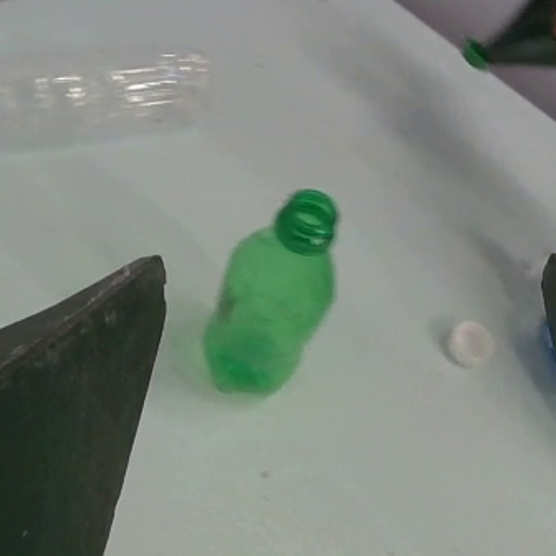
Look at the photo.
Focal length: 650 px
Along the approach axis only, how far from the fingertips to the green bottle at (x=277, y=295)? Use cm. 9
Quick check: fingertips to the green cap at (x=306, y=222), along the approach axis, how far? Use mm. 105
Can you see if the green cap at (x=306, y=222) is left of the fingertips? yes
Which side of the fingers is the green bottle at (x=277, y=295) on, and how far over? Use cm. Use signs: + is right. -4
